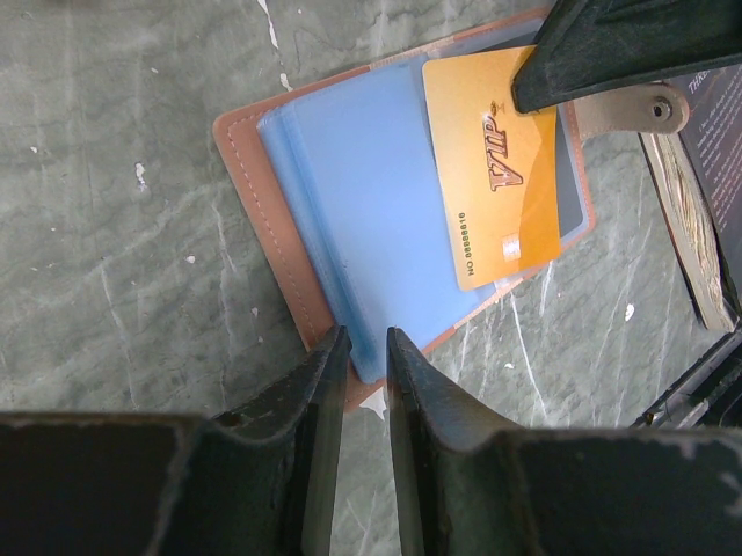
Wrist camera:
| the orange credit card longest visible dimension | 8.4 cm |
